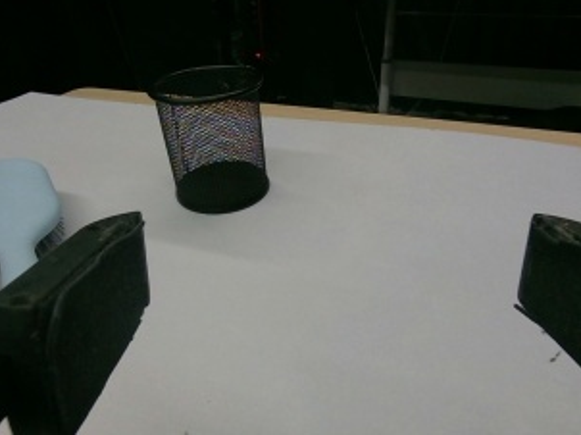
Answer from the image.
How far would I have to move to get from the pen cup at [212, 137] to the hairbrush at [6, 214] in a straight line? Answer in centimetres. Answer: 15.0cm.
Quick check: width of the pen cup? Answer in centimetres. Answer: 7.4cm.
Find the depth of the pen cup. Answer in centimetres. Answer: 31.0cm.
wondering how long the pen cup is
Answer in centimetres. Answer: 12.4cm.
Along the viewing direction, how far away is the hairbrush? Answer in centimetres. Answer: 28.6cm.
